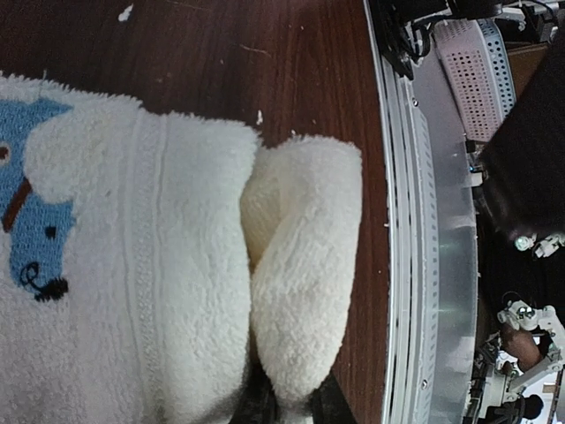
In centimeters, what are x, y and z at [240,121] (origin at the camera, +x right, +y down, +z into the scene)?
(-1.8, -3.7, 10.4)

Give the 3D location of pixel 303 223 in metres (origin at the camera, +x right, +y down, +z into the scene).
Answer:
(0.003, 0.001, 0.074)

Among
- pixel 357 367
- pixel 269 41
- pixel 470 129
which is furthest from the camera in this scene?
pixel 470 129

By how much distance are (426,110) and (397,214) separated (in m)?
0.19

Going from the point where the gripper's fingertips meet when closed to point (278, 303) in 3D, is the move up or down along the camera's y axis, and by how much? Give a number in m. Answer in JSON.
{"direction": "up", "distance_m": 0.032}

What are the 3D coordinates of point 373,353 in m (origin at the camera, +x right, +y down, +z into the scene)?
(0.053, 0.084, 0.170)

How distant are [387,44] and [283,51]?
0.16m

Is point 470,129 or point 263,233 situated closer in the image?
point 263,233

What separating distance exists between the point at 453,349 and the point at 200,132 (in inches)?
17.11

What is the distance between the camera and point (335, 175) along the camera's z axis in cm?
7.8

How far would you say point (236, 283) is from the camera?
0.239 feet

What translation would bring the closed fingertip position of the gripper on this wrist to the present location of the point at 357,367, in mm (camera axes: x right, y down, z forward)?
(37, 31, 60)

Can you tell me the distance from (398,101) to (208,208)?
0.778 feet

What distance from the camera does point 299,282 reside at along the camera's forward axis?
0.07 metres

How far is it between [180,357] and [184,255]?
0.084 feet

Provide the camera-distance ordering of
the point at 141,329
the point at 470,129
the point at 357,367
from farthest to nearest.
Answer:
the point at 470,129 > the point at 357,367 > the point at 141,329

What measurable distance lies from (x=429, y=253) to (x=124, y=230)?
0.853 feet

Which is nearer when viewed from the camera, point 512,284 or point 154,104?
point 154,104

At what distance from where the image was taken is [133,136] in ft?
0.21

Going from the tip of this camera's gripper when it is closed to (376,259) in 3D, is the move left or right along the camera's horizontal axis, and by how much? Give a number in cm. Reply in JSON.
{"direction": "right", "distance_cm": 5.2}

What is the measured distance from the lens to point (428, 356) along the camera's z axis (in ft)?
0.82

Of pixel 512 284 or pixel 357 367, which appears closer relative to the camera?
pixel 357 367

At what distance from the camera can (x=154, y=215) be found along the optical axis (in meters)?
0.07

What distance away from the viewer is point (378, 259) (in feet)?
0.59

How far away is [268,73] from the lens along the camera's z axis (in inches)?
4.64

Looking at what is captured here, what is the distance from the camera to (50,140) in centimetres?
5.2

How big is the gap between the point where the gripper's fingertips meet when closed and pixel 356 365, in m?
0.07
